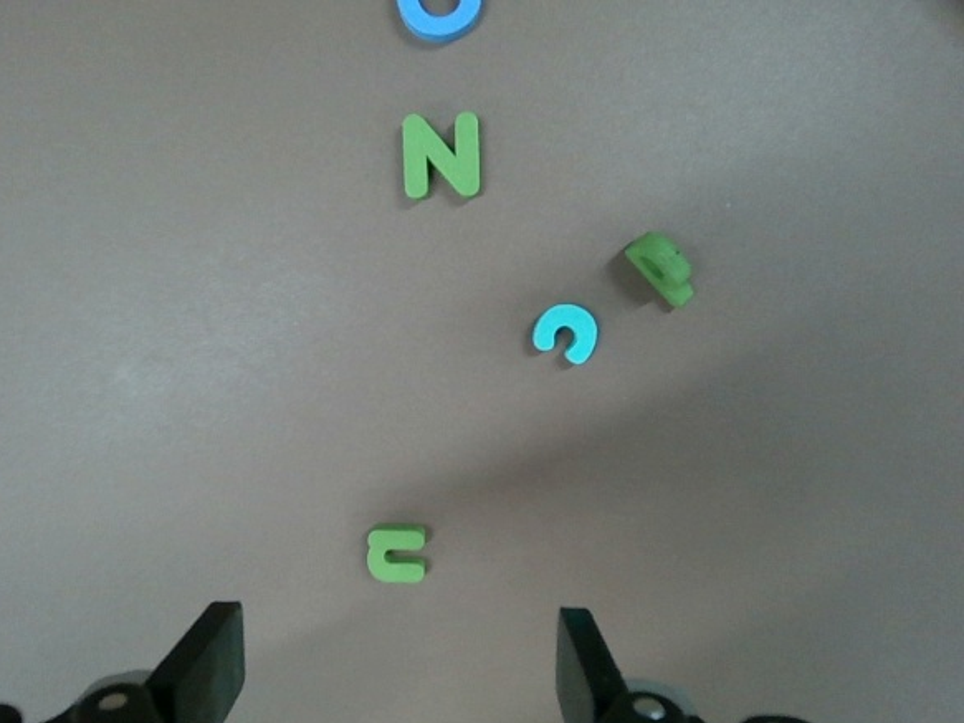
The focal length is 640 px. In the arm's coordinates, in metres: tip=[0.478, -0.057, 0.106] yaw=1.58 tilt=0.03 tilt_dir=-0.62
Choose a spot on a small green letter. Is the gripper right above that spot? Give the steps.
Small green letter: pixel (425, 149)
Where the gripper would land: (420, 518)
Offset right in the picture ~ 0.006 m
Offset up in the picture ~ 0.151 m
Picture right, in the arm's axes = (cos(yaw), sin(yaw)) = (cos(1.58), sin(1.58)) = (-0.009, 1.000)
Picture up, in the arm's axes = (-sin(yaw), cos(yaw)) = (-1.000, -0.009)
Move = offset right * picture right + offset up * picture up = 0.006 * (-0.009, 1.000) + 0.151 * (-1.000, -0.009) = (-0.151, 0.005) m
Target = tip + move = (0.478, -0.057) + (-0.151, 0.005) = (0.327, -0.052) m
Length of the move = sqrt((-0.151)**2 + 0.005**2) = 0.151 m
Lined up (within 0.02 m)? 0.151 >= 0.02, so no
